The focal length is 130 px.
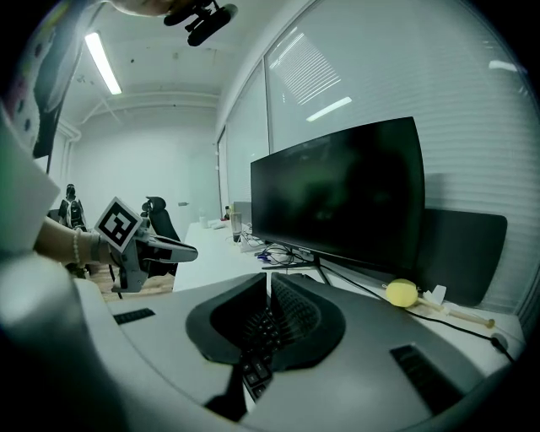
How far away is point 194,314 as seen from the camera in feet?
0.14

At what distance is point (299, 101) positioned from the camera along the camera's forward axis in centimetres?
58.1

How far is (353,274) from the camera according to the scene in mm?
383

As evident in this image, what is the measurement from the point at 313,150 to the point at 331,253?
31.5 cm

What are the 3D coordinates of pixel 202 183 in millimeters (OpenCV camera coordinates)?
(-1543, -634, 2654)

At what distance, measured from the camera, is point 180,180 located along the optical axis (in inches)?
94.38

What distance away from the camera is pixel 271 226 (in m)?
0.53

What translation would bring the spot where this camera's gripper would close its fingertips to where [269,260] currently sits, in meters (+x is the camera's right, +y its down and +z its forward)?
(0.004, 0.165, 0.443)

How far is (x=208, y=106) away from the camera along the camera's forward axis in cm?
247.4

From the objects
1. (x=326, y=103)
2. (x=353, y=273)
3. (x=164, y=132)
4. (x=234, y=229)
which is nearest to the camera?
(x=353, y=273)

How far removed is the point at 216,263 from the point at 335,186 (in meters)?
0.58

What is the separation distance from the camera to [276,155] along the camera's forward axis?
18.83 inches

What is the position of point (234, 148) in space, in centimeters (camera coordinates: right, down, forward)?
(-47.5, -85.3, 158.0)

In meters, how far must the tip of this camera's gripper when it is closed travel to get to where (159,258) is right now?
0.20

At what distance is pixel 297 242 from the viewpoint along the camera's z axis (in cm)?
43.2

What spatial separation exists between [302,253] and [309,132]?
594 millimetres

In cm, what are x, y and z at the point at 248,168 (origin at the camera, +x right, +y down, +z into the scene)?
(-22.2, -43.9, 125.0)

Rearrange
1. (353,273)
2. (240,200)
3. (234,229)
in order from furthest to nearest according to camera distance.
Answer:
(240,200) > (234,229) > (353,273)

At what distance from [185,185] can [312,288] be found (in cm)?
310.7

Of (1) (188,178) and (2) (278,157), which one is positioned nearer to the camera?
(2) (278,157)

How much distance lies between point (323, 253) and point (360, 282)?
175mm

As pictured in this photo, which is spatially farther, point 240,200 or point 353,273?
point 240,200

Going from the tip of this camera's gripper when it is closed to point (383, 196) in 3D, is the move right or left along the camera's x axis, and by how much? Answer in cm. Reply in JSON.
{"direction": "right", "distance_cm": 26.8}

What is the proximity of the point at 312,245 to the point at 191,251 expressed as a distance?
0.34 meters

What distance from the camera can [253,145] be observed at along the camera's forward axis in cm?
110.3

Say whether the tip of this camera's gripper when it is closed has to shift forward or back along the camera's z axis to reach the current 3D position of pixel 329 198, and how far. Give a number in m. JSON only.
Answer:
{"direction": "forward", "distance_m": 0.233}

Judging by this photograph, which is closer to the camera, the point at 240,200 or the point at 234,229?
the point at 234,229
